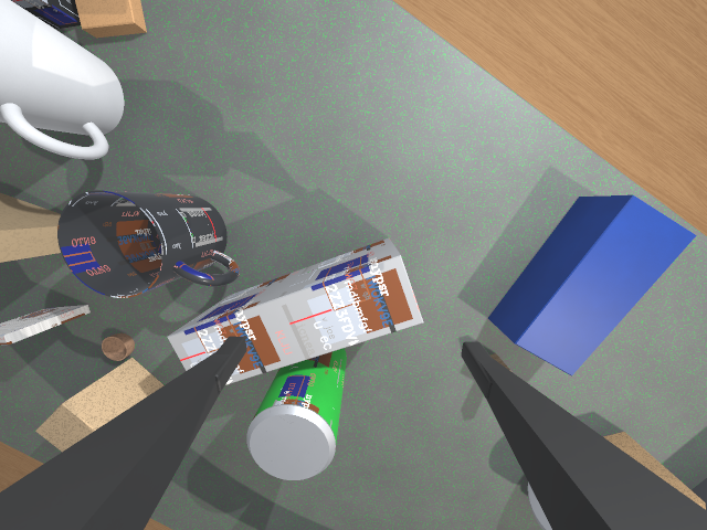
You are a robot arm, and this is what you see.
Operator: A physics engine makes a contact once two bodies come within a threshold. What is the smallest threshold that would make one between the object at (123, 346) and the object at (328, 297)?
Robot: 13 cm
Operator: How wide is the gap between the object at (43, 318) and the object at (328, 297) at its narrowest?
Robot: 17 cm
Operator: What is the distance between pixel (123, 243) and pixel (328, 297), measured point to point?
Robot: 21 cm
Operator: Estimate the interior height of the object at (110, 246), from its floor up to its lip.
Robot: 9 cm
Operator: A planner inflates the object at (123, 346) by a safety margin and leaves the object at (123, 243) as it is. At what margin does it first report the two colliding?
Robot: 11 cm
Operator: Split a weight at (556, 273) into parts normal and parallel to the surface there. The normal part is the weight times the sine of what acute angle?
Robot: 0 degrees
